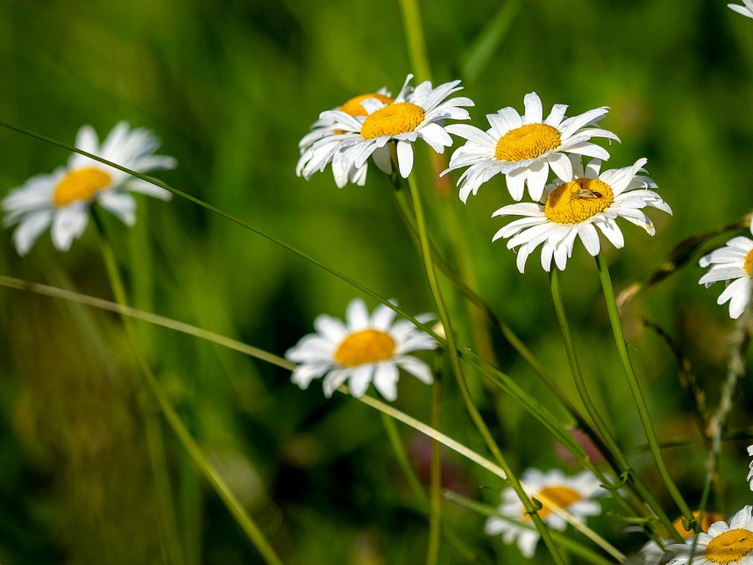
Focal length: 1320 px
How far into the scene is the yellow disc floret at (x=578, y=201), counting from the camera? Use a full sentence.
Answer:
Relative to the camera, the yellow disc floret at (x=578, y=201) sits at a depth of 36.7 cm.
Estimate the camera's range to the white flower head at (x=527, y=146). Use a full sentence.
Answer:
As far as I can tell, the white flower head at (x=527, y=146) is 36.8 cm from the camera.
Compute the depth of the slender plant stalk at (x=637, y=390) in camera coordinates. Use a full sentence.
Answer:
Relative to the camera, the slender plant stalk at (x=637, y=390) sits at a depth of 36.0 cm.
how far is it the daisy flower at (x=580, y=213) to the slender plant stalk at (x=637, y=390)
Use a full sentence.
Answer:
Between the daisy flower at (x=580, y=213) and the slender plant stalk at (x=637, y=390), the distance is 5.1 cm.
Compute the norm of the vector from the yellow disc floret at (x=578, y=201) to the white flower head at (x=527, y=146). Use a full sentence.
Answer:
The direct distance between the yellow disc floret at (x=578, y=201) and the white flower head at (x=527, y=146) works out to 2.1 cm.
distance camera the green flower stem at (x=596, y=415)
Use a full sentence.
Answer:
The camera's distance to the green flower stem at (x=596, y=415) comes out to 36.6 cm.
